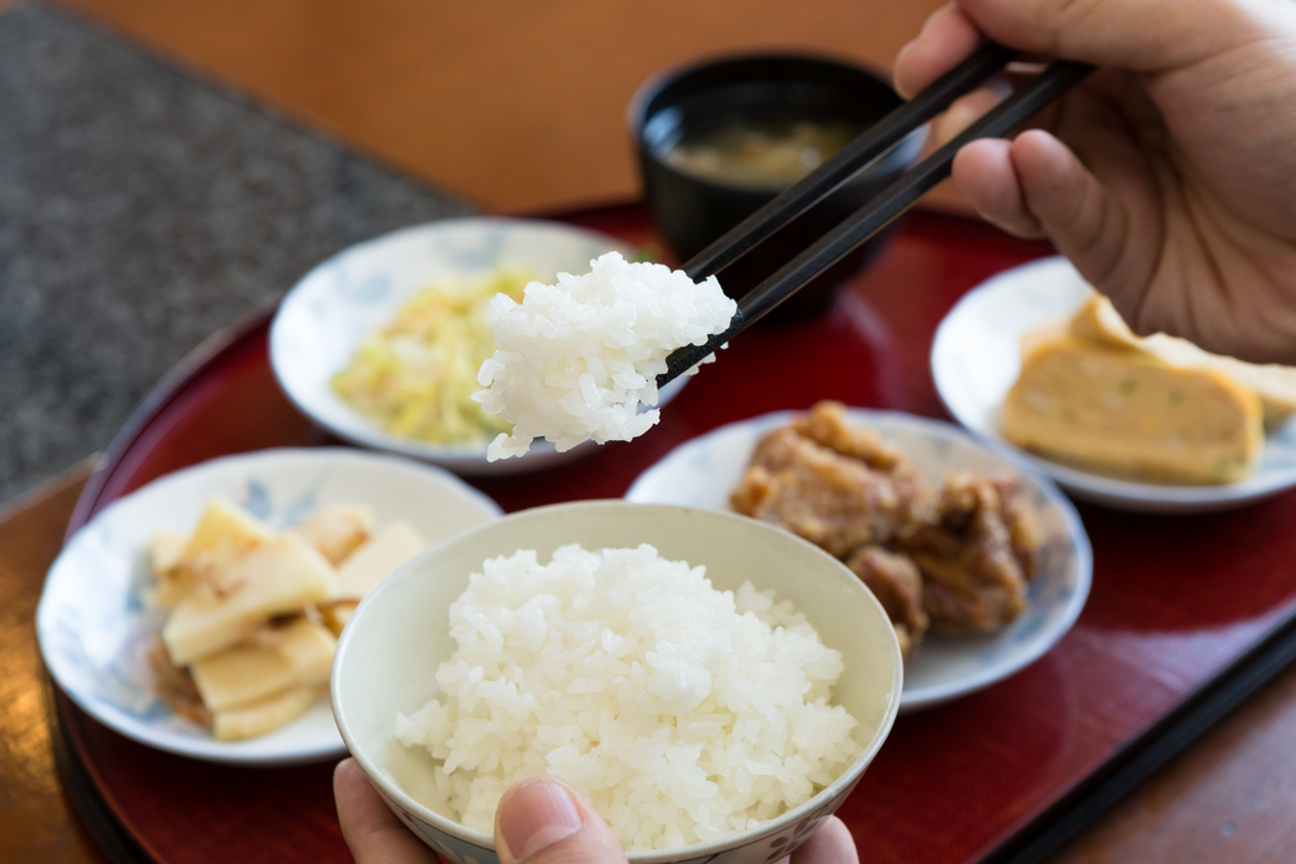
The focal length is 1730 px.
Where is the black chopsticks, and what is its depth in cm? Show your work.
Position in the image: (875, 206)
Opposite edges: (657, 378), (1073, 62)
Size in pixels = √((1073 − 657)² + (378 − 62)²) = 522 px
Actual size ≈ 12.2 cm
Depth = focal length × actual size ÷ size in pixels = 1730 × 12.2 ÷ 522 = 40.4 cm
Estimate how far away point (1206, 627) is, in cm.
47.4
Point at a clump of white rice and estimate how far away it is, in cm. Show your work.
Position in the image: (634, 697)
Opposite edges: (440, 673), (851, 721)
Size in pixels = √((851 − 440)² + (721 − 673)²) = 414 px
Actual size ≈ 8.4 cm
Depth = focal length × actual size ÷ size in pixels = 1730 × 8.4 ÷ 414 = 35.1 cm
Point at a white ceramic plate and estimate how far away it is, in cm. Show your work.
Position in the image: (933, 455)
Opposite edges: (692, 440), (1077, 615)
Size in pixels = √((1077 − 692)² + (615 − 440)²) = 423 px
Actual size ≈ 11.8 cm
Depth = focal length × actual size ÷ size in pixels = 1730 × 11.8 ÷ 423 = 48.3 cm
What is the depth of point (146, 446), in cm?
55.1
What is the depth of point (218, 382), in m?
0.58
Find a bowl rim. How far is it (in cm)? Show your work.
Position in the image: (633, 857)
Opposite edges: (329, 677), (897, 708)
Size in pixels = √((897 − 329)² + (708 − 677)²) = 569 px
Actual size ≈ 10.6 cm
Depth = focal length × actual size ÷ size in pixels = 1730 × 10.6 ÷ 569 = 32.2 cm
